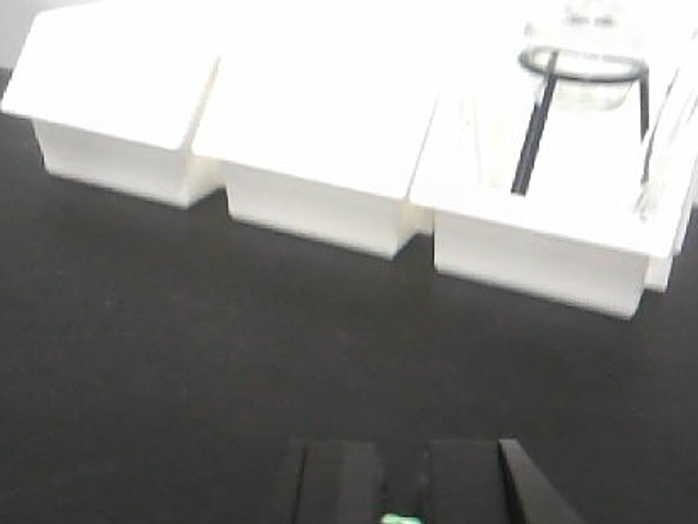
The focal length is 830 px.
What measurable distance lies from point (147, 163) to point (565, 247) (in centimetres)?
30.2

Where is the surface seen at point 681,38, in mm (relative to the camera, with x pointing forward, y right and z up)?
(610, 246, 166)

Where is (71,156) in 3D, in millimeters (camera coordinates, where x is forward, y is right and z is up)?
(638, -205, 78)

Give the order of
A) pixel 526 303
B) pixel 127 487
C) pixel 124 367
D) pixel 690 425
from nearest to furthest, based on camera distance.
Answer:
pixel 127 487 < pixel 690 425 < pixel 124 367 < pixel 526 303

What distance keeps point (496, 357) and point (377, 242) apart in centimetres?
13.4

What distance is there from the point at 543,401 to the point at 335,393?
0.10 m

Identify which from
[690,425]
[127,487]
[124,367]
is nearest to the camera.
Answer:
[127,487]

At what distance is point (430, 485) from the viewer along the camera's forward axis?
10.0 cm

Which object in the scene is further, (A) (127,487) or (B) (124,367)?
(B) (124,367)

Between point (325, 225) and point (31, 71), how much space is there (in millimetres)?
251

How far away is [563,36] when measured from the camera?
488 millimetres

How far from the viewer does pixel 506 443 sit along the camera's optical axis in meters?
0.11

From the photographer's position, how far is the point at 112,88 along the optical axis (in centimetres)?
60.1

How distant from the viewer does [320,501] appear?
0.10 m

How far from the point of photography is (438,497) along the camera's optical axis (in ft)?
0.32

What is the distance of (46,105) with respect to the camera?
2.010ft

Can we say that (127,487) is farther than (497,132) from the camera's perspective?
No

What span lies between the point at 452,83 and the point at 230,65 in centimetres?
15.4

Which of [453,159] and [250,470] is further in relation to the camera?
[453,159]

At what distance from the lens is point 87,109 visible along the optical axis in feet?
1.97

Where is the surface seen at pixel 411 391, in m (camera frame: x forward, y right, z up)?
(0.420, 0.032, -0.066)

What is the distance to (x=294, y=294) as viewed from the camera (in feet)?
1.65

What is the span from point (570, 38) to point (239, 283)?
0.806ft
